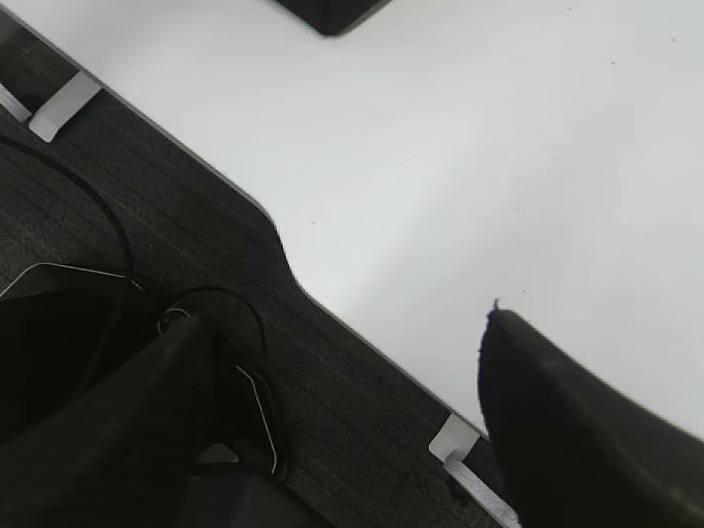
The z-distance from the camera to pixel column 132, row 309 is thirty-two inches.
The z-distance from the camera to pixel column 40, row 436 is three inches.
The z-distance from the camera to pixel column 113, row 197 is thirty-eight inches.
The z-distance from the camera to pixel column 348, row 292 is twelve inches.
